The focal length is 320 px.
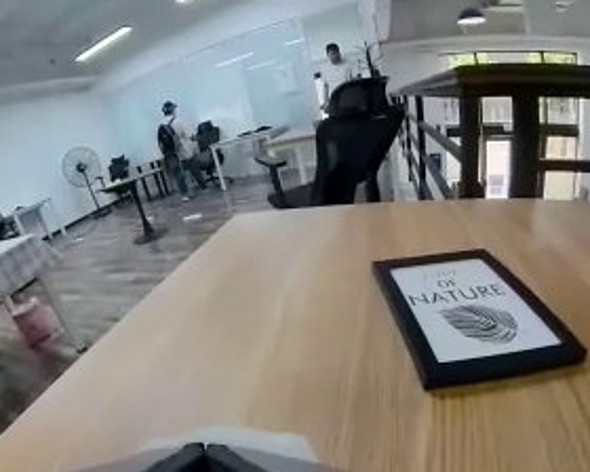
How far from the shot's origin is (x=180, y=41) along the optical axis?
5.450m

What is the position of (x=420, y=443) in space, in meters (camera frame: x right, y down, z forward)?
(0.097, 0.141, 0.200)

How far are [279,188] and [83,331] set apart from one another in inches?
66.15

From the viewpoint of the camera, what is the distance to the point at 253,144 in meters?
5.778

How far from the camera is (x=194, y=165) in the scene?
5586 millimetres

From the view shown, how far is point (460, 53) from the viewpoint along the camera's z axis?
21.877 feet

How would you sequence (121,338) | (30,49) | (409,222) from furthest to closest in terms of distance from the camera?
(30,49)
(409,222)
(121,338)

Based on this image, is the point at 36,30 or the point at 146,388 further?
the point at 36,30

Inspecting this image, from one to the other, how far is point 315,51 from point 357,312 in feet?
19.142

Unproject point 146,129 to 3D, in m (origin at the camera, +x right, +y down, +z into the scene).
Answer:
(-3.003, -2.361, 6.218)

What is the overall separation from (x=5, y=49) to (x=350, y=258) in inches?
287.64

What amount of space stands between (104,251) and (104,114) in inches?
180.23

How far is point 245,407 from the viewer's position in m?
0.241

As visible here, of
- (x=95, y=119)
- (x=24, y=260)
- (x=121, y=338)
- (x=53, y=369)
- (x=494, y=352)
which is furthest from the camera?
(x=95, y=119)

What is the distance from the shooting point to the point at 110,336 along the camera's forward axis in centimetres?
36.1

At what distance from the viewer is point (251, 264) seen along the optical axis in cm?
50.4

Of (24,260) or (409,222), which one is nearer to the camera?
(409,222)

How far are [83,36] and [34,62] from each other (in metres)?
1.147

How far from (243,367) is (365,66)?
19.375ft

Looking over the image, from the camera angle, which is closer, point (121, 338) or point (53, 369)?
point (121, 338)

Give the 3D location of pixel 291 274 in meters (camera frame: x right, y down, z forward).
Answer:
(-0.004, 0.055, 0.455)

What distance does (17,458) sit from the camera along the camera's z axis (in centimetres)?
17.8

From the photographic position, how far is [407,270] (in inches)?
16.07
